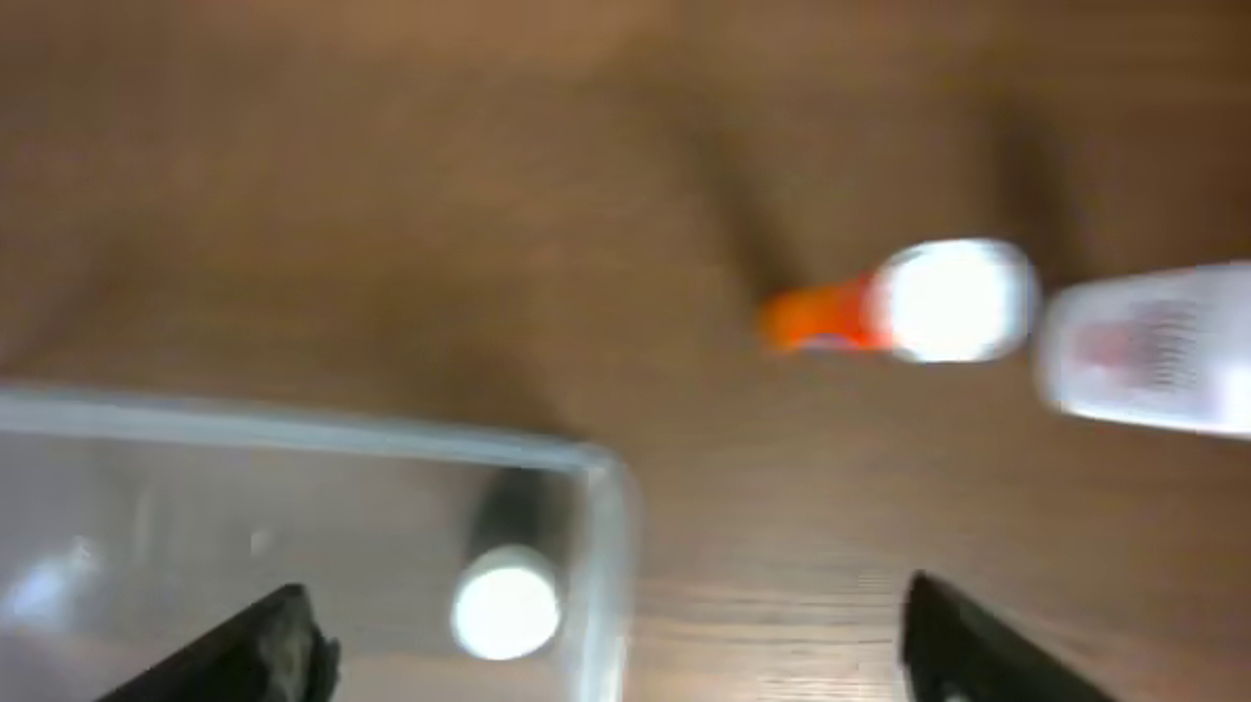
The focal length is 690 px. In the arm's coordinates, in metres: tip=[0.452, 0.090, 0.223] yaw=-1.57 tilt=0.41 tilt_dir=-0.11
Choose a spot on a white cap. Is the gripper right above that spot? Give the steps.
White cap: pixel (507, 599)
Where the gripper would land: (561, 438)
Gap right in the image ≈ -0.018 m
Gap up in the image ≈ -0.038 m
Image right, in the arm's axes = (cos(yaw), sin(yaw)) = (cos(-1.57), sin(-1.57)) = (0.001, -1.000)
Image up, in the arm's axes = (-sin(yaw), cos(yaw)) = (1.000, 0.001)
Move = gap right · image right + gap up · image up = -0.018 · (0.001, -1.000) + (-0.038) · (1.000, 0.001) = (-0.038, 0.018) m
Target = tip + move = (0.452, 0.090) + (-0.038, 0.018) = (0.414, 0.108) m
Distance to move = √((-0.038)² + 0.018²) = 0.042 m
Lined up (within 0.02 m)? 0.042 ≥ 0.02, so no
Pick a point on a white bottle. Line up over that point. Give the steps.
White bottle: pixel (1148, 336)
Where the gripper would land: (561, 438)
Gap right in the image ≈ 0.234 m
Gap up in the image ≈ 0.047 m
Image right, in the arm's axes = (cos(yaw), sin(yaw)) = (cos(-1.57), sin(-1.57)) = (0.001, -1.000)
Image up, in the arm's axes = (-sin(yaw), cos(yaw)) = (1.000, 0.001)
Move = gap right · image right + gap up · image up = 0.234 · (0.001, -1.000) + 0.047 · (1.000, 0.001) = (0.047, -0.234) m
Target = tip + move = (0.452, 0.090) + (0.047, -0.234) = (0.499, -0.144) m
Distance to move = √(0.047² + (-0.234)²) = 0.239 m
Lined up already (within 0.02 m)? 0.239 ≥ 0.02, so no
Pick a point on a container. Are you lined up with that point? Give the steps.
Container: pixel (121, 513)
Where the gripper would land: (561, 438)
Gap right in the image ≈ -0.208 m
Gap up in the image ≈ -0.036 m
Image right, in the arm's axes = (cos(yaw), sin(yaw)) = (cos(-1.57), sin(-1.57)) = (0.001, -1.000)
Image up, in the arm's axes = (-sin(yaw), cos(yaw)) = (1.000, 0.001)
Move = gap right · image right + gap up · image up = -0.208 · (0.001, -1.000) + (-0.036) · (1.000, 0.001) = (-0.036, 0.208) m
Target = tip + move = (0.452, 0.090) + (-0.036, 0.208) = (0.416, 0.298) m
Distance to move = √((-0.036)² + 0.208²) = 0.211 m
Lined up (within 0.02 m)? 0.211 ≥ 0.02, so no
